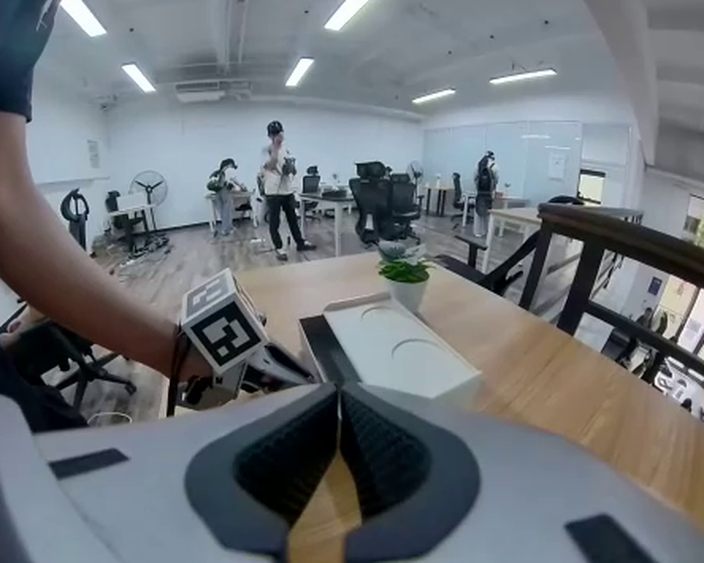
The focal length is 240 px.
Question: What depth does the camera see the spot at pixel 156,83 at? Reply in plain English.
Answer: From where the picture was taken, the spot at pixel 156,83 is about 9.2 ft away.

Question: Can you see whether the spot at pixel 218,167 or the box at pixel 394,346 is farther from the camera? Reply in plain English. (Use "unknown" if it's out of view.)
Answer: Of the spot at pixel 218,167 and the box at pixel 394,346, the one sitting further away is the spot at pixel 218,167.

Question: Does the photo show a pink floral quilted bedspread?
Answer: no

